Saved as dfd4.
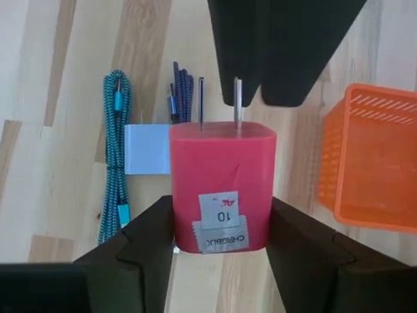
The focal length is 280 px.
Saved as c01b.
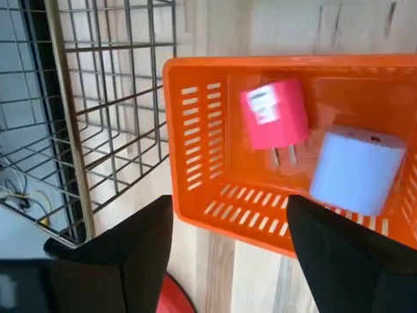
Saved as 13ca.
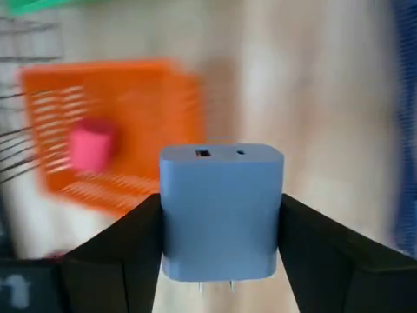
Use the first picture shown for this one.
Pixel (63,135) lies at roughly 25.8 cm from the camera.
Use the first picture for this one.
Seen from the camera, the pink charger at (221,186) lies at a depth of 8.7 cm.
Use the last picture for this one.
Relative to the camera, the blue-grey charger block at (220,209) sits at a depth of 9.1 cm.
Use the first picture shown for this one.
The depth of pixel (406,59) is 31.0 cm.
